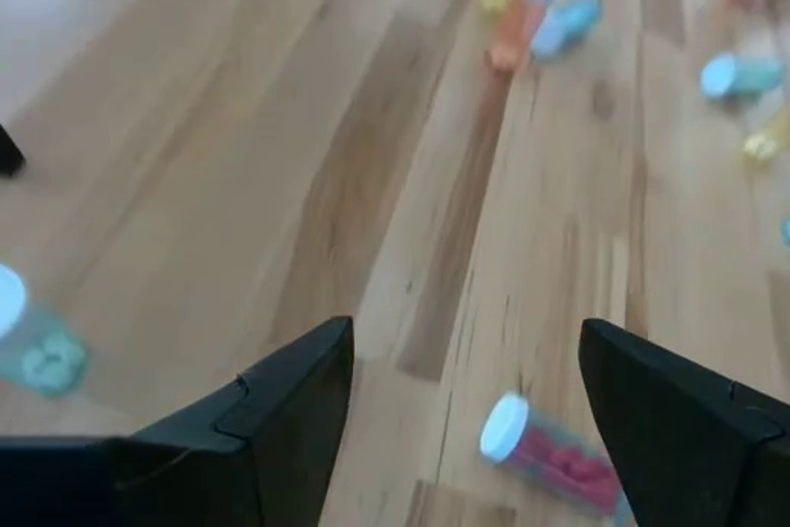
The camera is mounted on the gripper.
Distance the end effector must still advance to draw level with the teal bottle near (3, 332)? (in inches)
0.9 inches

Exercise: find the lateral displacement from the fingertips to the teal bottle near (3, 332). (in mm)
Left: 129 millimetres

